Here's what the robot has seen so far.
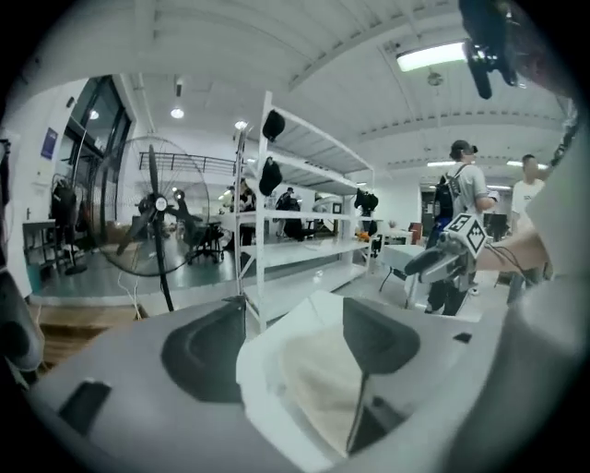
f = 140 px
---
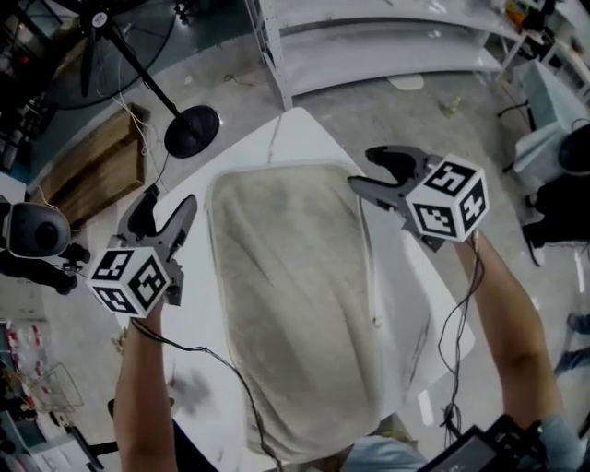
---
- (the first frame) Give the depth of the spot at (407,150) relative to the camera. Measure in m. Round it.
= 2.7
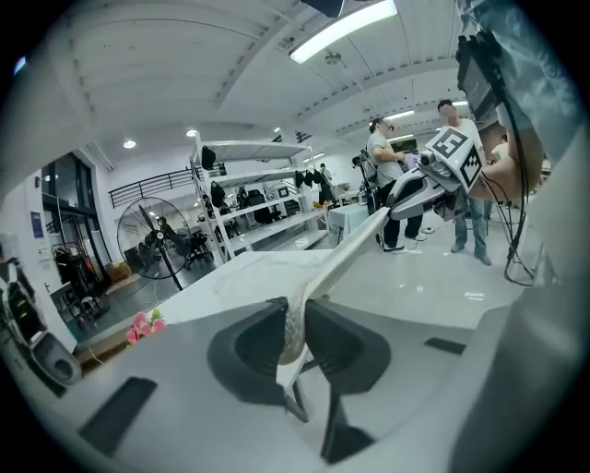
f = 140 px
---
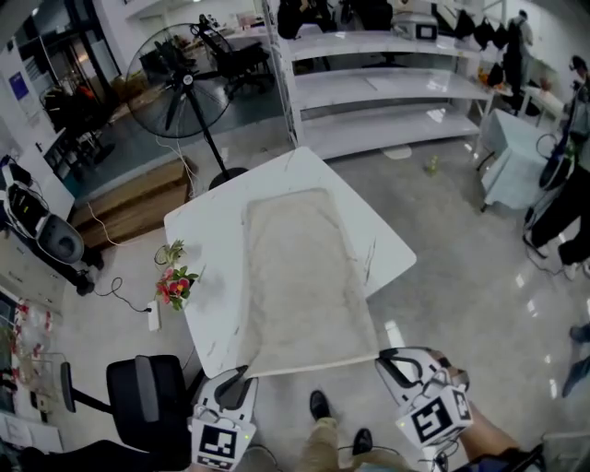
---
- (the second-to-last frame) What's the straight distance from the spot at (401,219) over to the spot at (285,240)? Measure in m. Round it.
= 2.7
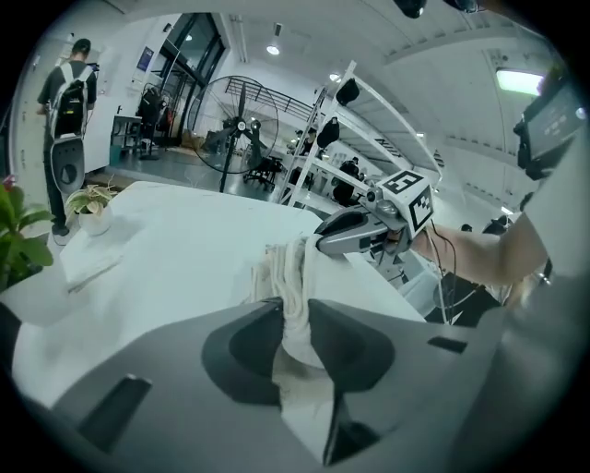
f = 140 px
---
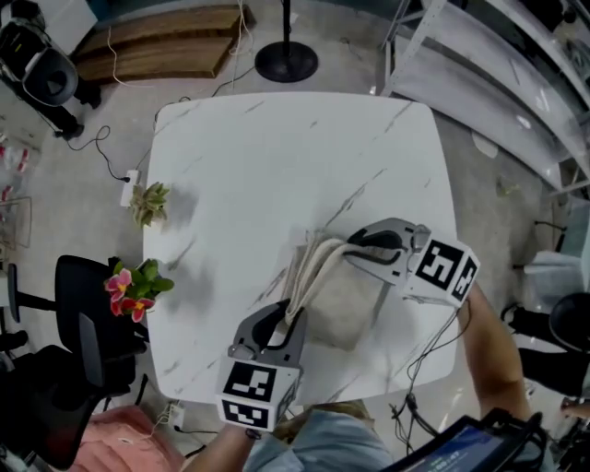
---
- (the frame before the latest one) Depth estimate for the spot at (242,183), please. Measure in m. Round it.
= 2.3
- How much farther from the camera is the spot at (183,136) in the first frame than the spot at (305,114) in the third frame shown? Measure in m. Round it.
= 1.6
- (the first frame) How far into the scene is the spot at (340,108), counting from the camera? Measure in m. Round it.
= 1.8
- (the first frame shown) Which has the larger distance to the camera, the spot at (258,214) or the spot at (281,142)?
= spot at (281,142)
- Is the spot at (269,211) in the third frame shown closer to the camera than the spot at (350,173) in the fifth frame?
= no
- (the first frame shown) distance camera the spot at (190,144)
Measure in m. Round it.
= 4.5
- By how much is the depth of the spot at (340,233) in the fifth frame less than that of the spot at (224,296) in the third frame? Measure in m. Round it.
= 0.3
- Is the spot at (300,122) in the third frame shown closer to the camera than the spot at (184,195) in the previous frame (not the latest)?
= no
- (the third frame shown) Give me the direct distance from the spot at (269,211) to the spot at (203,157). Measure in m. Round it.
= 2.3
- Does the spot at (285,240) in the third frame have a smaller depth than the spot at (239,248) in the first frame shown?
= no
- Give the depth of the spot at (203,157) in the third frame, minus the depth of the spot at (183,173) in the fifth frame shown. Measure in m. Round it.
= -0.6
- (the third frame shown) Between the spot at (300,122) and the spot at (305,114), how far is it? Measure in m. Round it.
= 0.2
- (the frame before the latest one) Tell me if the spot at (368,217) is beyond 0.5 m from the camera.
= no
